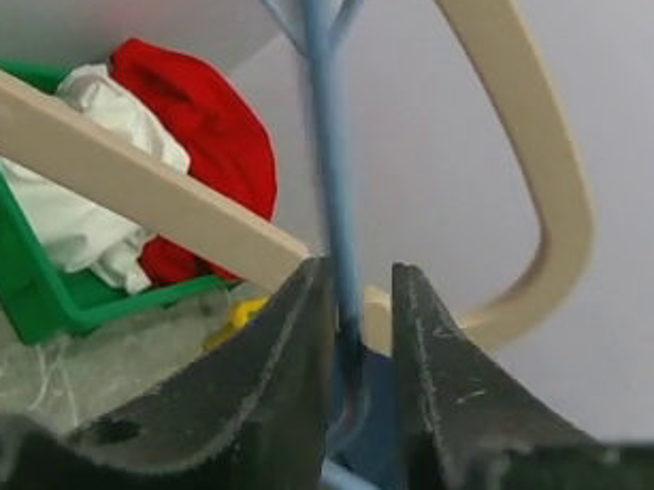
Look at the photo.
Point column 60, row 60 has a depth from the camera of 85.8 cm.
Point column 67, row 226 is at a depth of 66.6 cm.
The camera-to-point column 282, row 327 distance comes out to 10.9 cm.
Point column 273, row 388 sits 9.0 cm from the camera.
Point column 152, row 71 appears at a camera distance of 80.9 cm.
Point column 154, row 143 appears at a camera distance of 73.0 cm.
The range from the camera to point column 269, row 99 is 106.4 cm.
